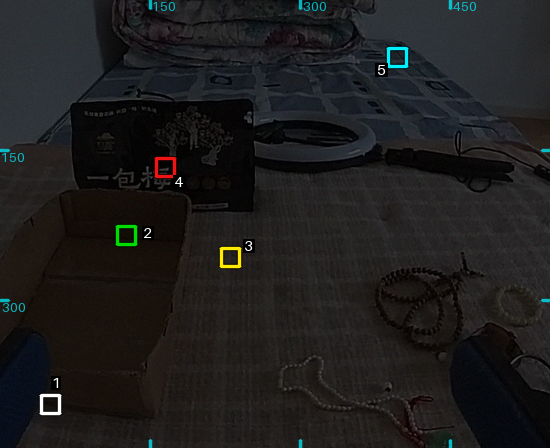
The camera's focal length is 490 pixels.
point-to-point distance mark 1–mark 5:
1.498 m.
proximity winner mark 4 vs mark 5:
Mark 4.
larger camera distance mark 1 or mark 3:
Mark 3.
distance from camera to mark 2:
0.553 m.
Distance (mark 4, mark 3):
0.151 m.
